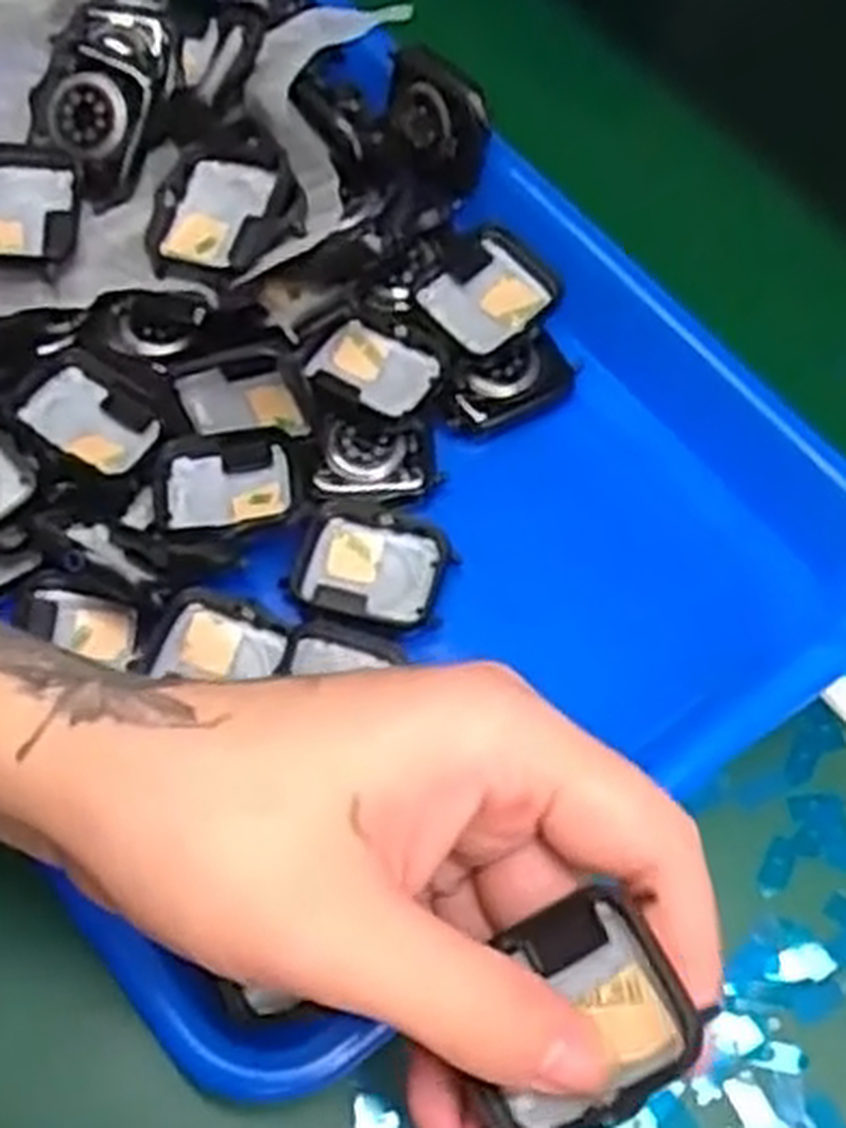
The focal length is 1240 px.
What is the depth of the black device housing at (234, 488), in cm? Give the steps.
Edge pixels: (156, 482), (295, 482)
Physical span ≈ 4.2 cm
Apparent span = 295 − 156 = 139 px
Depth = focal length × physical span ÷ apparent span = 1240 × 4.2 ÷ 139 = 37.5 cm
